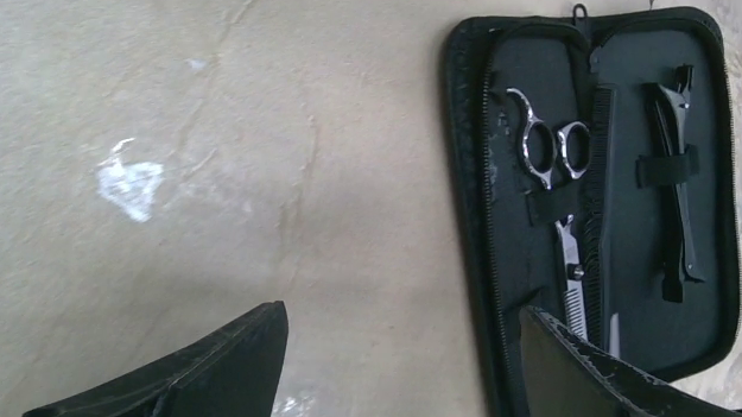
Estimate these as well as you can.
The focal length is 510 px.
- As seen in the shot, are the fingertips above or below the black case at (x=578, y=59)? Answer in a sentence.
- In the shot, the fingertips are below the black case at (x=578, y=59).
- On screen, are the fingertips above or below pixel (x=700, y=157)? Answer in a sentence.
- In the picture, the fingertips are below pixel (x=700, y=157).
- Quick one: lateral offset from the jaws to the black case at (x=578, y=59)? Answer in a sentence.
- The side offset from the fingertips to the black case at (x=578, y=59) works out to 0.083m to the right.
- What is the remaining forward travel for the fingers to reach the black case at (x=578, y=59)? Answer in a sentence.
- The approach-axis offset between the TCP and the black case at (x=578, y=59) is 0.150m.
